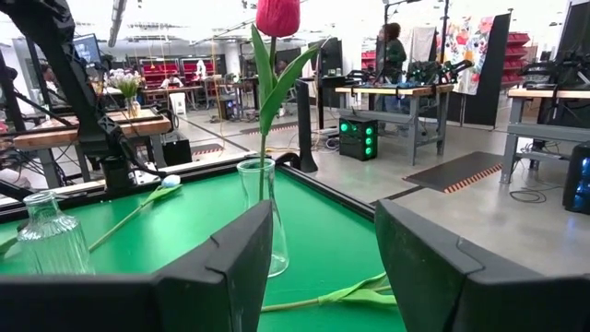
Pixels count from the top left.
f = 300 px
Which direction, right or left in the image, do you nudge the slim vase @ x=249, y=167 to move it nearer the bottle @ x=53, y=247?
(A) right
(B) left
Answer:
(B)
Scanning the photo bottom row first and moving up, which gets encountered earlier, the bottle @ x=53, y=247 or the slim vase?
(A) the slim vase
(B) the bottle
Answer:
(B)
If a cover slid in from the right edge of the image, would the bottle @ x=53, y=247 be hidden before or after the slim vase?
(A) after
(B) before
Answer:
(A)
